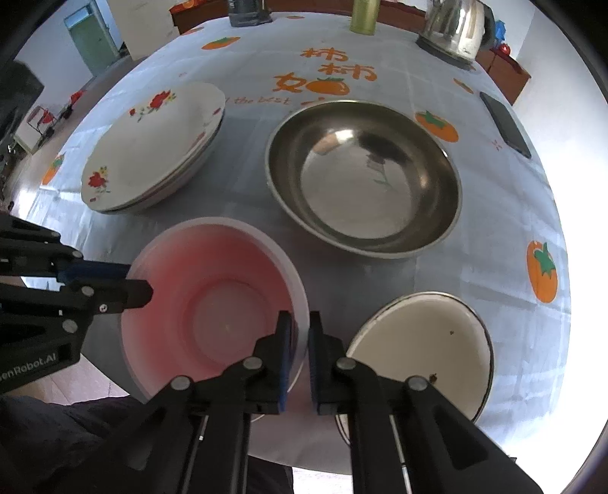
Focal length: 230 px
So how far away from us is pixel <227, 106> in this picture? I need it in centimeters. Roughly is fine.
approximately 23 centimeters
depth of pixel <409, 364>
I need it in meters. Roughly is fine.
approximately 0.14 meters
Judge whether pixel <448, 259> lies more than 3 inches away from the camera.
yes
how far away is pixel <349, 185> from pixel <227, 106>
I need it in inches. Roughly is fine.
approximately 8 inches
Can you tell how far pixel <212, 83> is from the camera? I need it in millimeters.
approximately 255 millimeters
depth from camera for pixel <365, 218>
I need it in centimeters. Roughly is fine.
approximately 16 centimeters
